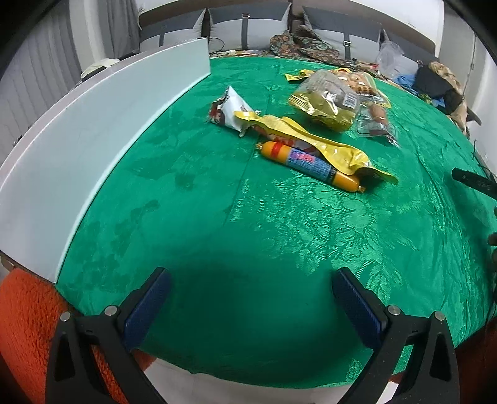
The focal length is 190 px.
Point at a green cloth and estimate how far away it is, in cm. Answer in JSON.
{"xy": [217, 218], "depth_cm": 14.1}
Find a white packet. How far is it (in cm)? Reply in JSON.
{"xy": [231, 110], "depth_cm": 18.7}
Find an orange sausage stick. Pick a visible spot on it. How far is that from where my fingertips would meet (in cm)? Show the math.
Where the fingertips would meet: at (249, 262), depth ≈ 13.1 cm
Orange sausage stick: at (310, 166), depth ≈ 15.4 cm
Ahead = object depth − fingertip depth = 15.4 − 13.1 = 2.3 cm
Right of the fingertips ≈ 5.2 cm
Down from the fingertips ≈ -7.4 cm
Distance = √(ahead² + right² + down²) = √(2.3² + 5.2² + (-7.4)²) = 9.3 cm
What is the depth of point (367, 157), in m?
0.144
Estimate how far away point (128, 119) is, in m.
0.185
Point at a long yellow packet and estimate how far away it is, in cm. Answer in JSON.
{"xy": [310, 140], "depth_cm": 16.0}
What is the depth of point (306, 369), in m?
0.081
